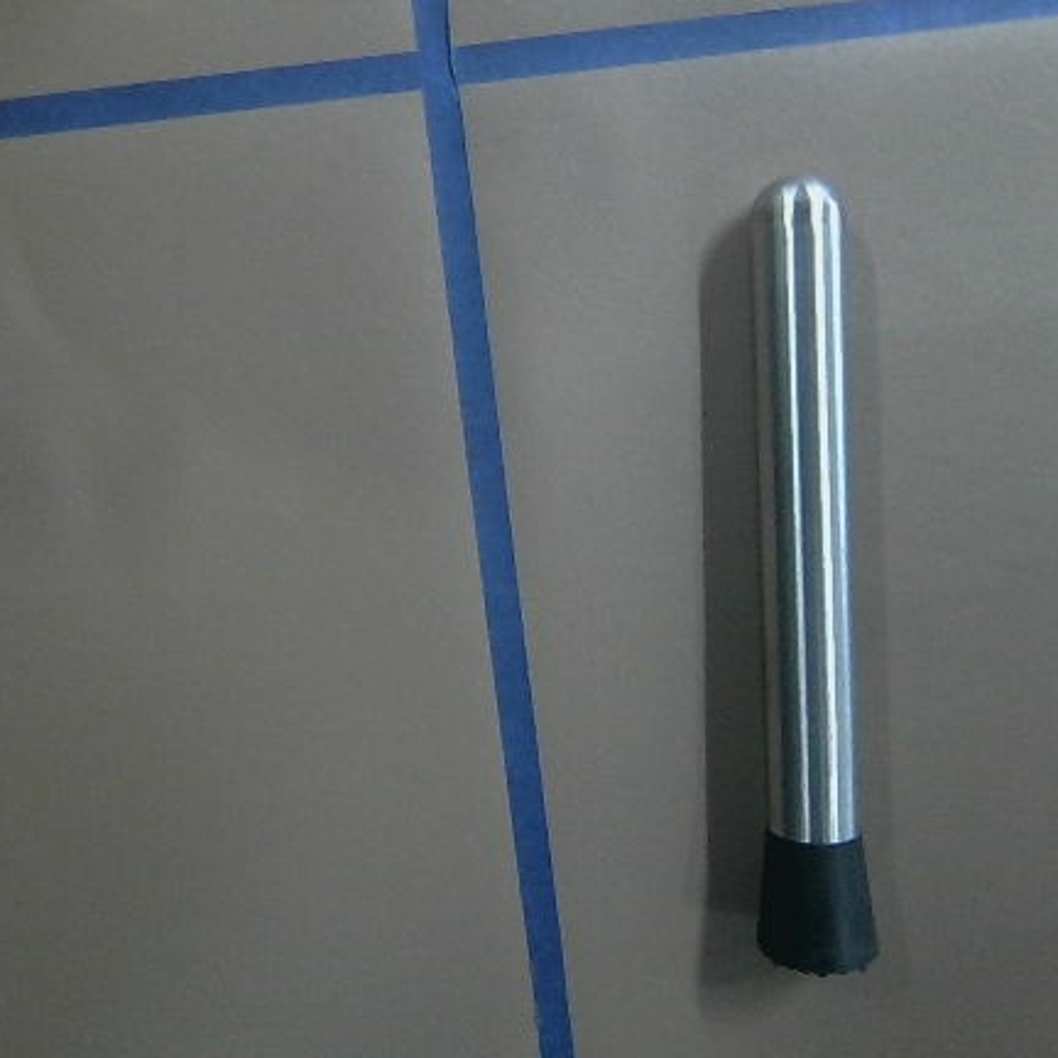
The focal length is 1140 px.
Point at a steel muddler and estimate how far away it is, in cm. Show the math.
Position in the image: (819, 593)
Edge pixels: (779, 185), (819, 975)
Size in pixels = √((819 − 779)² + (975 − 185)²) = 791 px
Actual size ≈ 20.8 cm
Distance from the camera = focal length × actual size ÷ size in pixels = 1140 × 20.8 ÷ 791 = 30.0 cm
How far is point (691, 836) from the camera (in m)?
0.325
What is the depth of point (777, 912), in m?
0.309
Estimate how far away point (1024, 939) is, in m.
0.332
